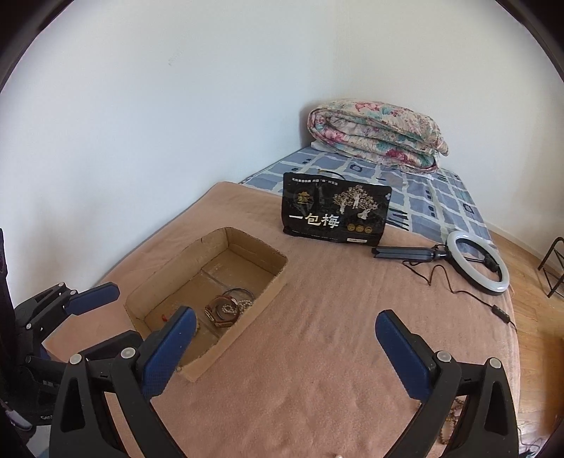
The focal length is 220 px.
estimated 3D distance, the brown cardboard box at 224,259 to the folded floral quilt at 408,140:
100 centimetres.
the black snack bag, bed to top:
14 centimetres.
